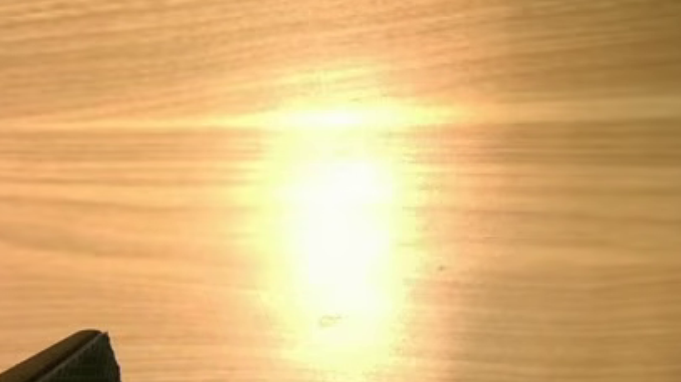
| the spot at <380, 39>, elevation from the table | 0 mm. |
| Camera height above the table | 337 mm. |
